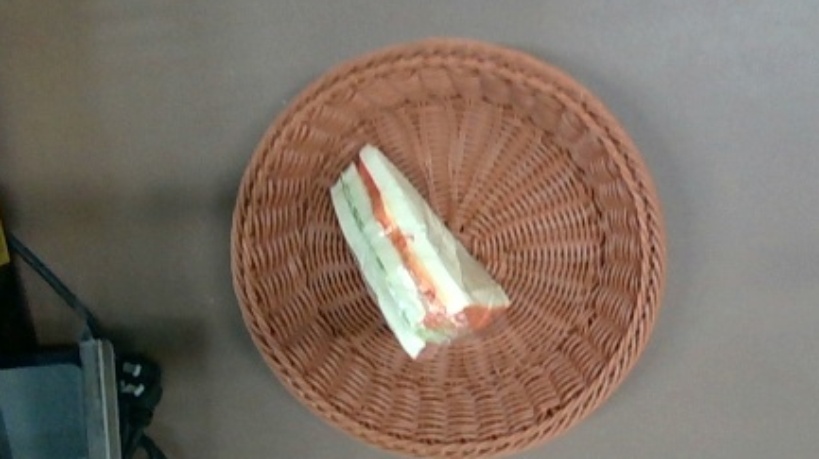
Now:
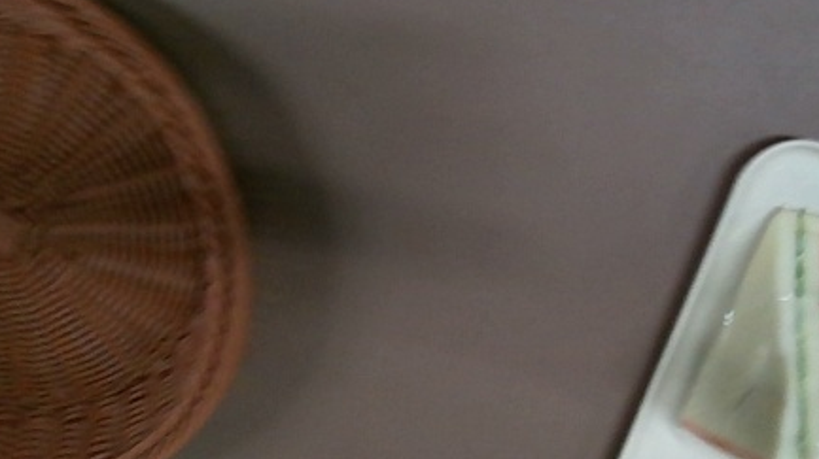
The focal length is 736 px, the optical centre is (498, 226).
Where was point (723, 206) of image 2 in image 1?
out of view
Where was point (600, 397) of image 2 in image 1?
out of view
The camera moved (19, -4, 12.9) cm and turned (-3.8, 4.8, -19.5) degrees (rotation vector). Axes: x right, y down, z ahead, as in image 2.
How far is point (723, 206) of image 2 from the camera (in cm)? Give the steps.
Same point in image 1: out of view, so can't triangulate
Depth by eye ≈ 39.9 cm
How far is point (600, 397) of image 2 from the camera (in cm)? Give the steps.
Same point in image 1: out of view, so can't triangulate
Depth by eye ≈ 43.1 cm
